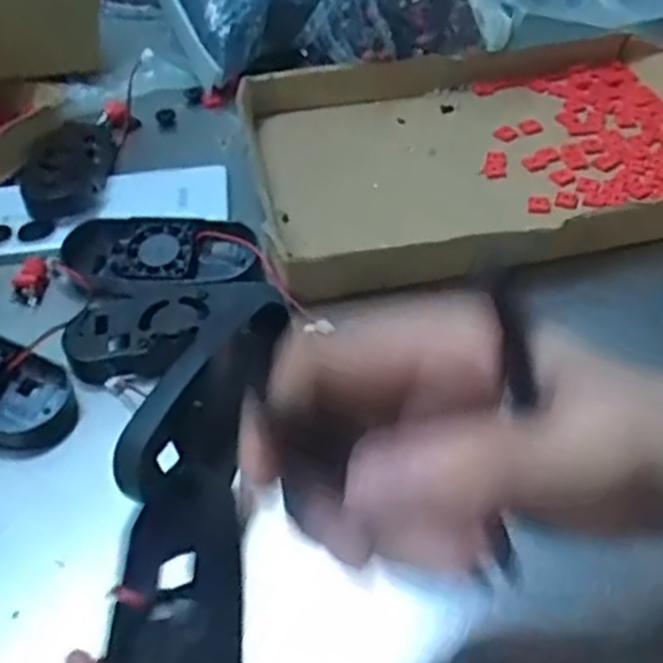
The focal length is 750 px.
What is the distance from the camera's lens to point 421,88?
593 millimetres

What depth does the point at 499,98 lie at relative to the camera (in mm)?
574

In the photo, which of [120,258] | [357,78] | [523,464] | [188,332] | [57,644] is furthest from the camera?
[357,78]

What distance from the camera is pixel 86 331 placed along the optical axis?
401mm

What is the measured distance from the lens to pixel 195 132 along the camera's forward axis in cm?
58.9

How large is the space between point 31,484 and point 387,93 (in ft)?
1.302

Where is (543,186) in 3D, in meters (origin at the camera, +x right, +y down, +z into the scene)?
(0.139, -0.095, 0.483)

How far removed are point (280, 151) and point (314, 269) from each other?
6.66 inches

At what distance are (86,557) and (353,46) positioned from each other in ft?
1.415

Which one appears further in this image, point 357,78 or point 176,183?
point 357,78

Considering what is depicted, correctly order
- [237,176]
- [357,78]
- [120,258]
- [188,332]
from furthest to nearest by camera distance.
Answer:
[357,78]
[237,176]
[120,258]
[188,332]

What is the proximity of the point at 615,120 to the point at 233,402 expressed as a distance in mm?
364

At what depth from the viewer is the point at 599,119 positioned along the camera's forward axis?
54.1 centimetres

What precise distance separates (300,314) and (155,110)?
0.271 metres

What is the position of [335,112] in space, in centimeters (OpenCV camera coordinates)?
(0.3, -16.8, 57.7)

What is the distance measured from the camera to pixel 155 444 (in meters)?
0.334

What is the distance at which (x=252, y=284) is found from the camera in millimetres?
415

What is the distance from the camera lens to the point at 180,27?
0.621 meters

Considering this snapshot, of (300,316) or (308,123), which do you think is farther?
(308,123)

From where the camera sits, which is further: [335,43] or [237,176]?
[335,43]

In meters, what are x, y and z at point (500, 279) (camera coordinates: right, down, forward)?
(0.099, -0.030, 0.432)

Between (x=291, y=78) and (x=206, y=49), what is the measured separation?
8.9cm

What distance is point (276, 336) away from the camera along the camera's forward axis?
370 mm
